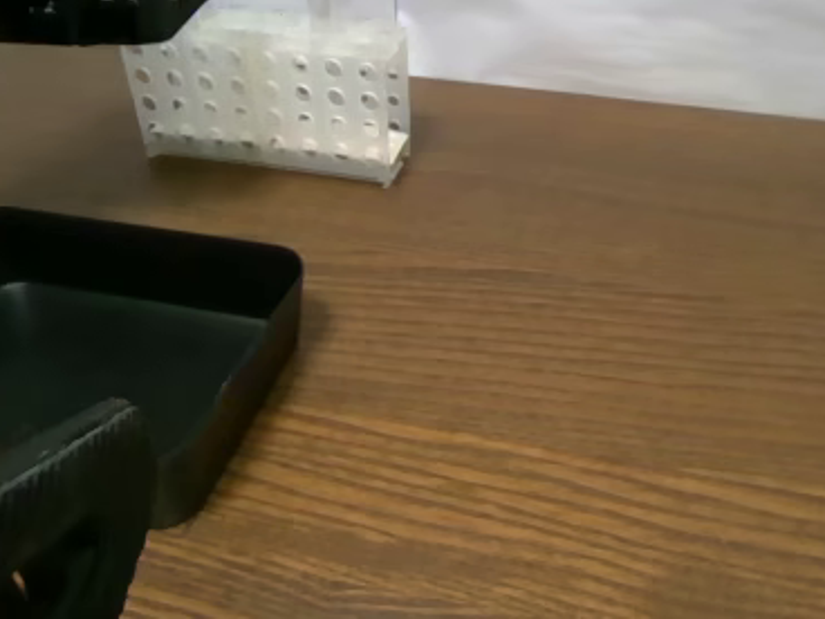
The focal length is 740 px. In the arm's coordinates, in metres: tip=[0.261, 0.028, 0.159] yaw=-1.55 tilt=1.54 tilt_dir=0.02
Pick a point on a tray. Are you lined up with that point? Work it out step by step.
Tray: pixel (43, 312)
Going straight down, the gripper lands: below the picture
Gap right in the picture ≈ -0.230 m
Gap up in the picture ≈ 0.220 m
Picture right, in the arm's axes = (cos(yaw), sin(yaw)) = (cos(-1.55), sin(-1.55)) = (0.021, -1.000)
Picture up, in the arm's axes = (-sin(yaw), cos(yaw)) = (1.000, 0.021)
Move = gap right × picture right + gap up × picture up = -0.230 × (0.021, -1.000) + 0.220 × (1.000, 0.021) = (0.215, 0.235) m
New position = tip + move = (0.261, 0.028) + (0.215, 0.235) = (0.476, 0.263) m
Distance to move = √(0.215² + 0.235²) = 0.319 m
Lined up (within 0.02 m)? 0.319 ≥ 0.02, so no
